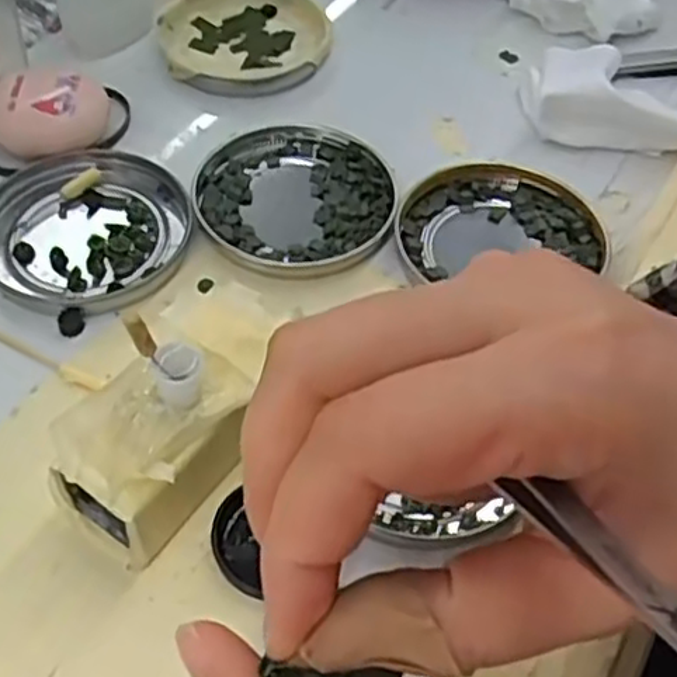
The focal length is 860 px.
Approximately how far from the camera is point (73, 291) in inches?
12.34

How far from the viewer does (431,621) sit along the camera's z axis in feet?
0.495

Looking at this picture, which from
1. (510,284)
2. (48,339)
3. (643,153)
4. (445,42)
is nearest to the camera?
(510,284)

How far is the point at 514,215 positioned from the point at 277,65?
136 mm

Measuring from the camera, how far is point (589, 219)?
338 mm

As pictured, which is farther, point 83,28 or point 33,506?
point 83,28

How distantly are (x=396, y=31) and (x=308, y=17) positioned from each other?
0.046 meters

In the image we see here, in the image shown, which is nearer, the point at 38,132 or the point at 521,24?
the point at 38,132

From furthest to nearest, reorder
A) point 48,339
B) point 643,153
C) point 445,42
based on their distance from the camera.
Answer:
1. point 445,42
2. point 643,153
3. point 48,339

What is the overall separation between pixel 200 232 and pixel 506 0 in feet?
0.725

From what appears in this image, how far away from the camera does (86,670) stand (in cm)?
23.4

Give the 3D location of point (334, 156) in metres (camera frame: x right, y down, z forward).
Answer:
(-0.002, -0.077, 0.362)

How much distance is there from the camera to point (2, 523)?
25.8 centimetres

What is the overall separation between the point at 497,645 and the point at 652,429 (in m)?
0.047

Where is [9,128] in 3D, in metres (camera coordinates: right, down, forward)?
(-0.133, -0.085, 0.342)

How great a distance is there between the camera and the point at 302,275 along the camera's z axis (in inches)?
12.59

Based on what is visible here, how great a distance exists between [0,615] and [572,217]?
0.245m

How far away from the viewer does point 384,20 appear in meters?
0.436

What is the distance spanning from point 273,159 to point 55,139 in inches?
3.49

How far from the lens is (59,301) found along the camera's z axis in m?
0.310

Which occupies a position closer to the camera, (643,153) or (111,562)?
(111,562)

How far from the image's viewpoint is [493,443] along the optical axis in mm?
139

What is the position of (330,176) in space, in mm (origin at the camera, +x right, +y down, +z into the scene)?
(-3, -67, 355)
